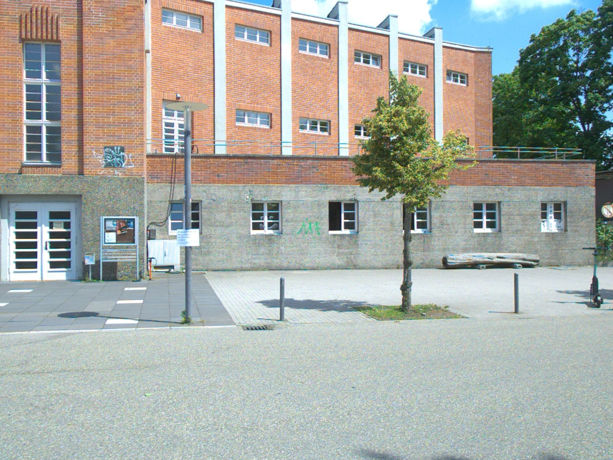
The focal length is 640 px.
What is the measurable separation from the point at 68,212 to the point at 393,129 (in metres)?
11.4

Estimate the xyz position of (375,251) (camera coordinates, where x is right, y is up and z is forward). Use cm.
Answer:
(262, -80, 2466)

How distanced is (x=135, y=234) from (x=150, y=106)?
20.8 feet

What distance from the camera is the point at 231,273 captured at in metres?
22.1

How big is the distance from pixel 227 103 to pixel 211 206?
4.83 meters

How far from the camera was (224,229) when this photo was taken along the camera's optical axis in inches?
923

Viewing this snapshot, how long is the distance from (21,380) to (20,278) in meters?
13.7

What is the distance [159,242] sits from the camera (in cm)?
2261

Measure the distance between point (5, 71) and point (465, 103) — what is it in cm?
2393

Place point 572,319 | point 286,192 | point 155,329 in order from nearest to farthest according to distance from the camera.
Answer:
1. point 155,329
2. point 572,319
3. point 286,192

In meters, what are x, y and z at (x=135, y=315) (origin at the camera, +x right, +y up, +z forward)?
(-3.38, -1.61, 12.66)

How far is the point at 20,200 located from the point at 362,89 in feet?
55.2

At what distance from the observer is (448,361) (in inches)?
311

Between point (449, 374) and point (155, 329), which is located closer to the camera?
point (449, 374)

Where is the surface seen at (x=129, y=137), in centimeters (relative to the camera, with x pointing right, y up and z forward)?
(-548, 273, 1994)

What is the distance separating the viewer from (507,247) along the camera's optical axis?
1018 inches

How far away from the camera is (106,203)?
19.8 m

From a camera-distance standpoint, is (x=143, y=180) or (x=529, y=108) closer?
(x=143, y=180)

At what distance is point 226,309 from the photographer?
13710mm

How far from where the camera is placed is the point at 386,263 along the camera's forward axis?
24.8 metres

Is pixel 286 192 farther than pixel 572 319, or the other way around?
pixel 286 192

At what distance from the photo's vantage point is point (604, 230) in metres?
27.4

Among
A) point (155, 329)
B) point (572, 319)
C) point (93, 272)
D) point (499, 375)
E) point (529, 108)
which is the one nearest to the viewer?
point (499, 375)
